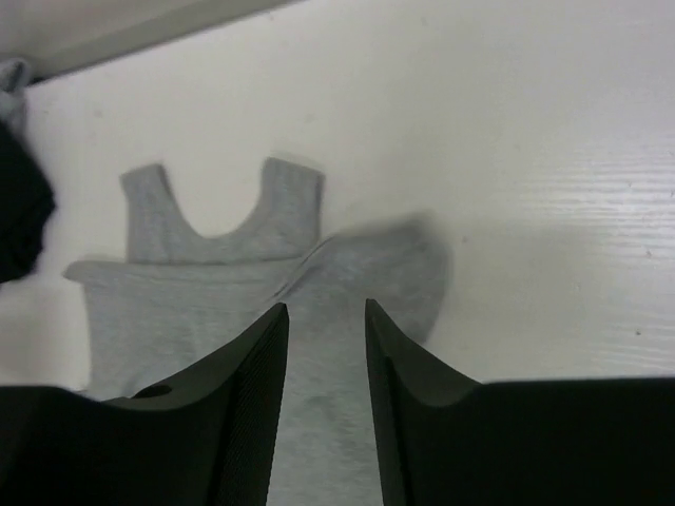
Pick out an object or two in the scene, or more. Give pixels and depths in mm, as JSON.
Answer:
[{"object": "straps", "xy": [290, 200], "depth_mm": 292}]

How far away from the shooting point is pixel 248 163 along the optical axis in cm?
31.0

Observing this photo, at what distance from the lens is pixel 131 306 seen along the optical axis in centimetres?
38.5

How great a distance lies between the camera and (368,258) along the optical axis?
26.4 cm

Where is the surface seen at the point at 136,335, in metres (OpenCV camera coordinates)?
(-0.188, 0.073, 0.383)

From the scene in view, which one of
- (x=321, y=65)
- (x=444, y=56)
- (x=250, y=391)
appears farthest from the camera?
(x=321, y=65)

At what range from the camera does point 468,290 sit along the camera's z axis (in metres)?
0.23

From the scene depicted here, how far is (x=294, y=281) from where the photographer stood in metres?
0.29

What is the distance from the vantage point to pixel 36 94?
0.45 m

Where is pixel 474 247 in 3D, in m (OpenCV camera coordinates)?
(0.075, -0.005, 0.232)

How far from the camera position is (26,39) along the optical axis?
1.449 feet

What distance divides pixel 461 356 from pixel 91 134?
40.0 centimetres

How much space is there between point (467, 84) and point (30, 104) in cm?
48.5

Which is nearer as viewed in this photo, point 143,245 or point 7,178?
point 143,245

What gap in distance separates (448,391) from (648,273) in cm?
17.7

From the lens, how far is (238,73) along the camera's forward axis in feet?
1.02

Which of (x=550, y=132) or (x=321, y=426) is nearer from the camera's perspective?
(x=550, y=132)

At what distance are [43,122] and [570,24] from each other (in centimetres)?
50.4
